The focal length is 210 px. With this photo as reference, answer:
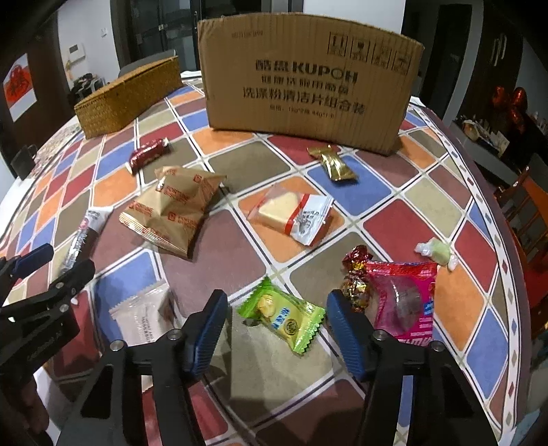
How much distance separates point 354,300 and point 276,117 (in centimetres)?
20.7

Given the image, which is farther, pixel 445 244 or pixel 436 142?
pixel 436 142

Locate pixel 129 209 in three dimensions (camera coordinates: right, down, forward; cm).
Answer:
(-11.6, -2.1, 13.6)

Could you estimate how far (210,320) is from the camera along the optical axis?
8.9 centimetres

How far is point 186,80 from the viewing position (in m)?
0.46

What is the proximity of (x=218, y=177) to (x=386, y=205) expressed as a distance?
0.505 feet

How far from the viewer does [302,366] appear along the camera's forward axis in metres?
0.11

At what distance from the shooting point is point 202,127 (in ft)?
0.84

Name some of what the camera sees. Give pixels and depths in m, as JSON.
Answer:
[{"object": "green candy packet", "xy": [283, 317], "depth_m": 0.113}]

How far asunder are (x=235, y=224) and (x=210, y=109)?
164mm

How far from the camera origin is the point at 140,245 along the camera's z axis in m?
0.15

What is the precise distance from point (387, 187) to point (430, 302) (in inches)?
5.21

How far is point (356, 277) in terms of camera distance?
4.78 inches

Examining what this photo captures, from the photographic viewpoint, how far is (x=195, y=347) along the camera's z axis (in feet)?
0.23

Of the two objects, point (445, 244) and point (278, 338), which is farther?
point (445, 244)

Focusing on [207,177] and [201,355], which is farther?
[207,177]

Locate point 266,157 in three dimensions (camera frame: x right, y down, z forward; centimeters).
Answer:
(-1.1, -8.3, 21.3)

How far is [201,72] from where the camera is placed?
0.579ft
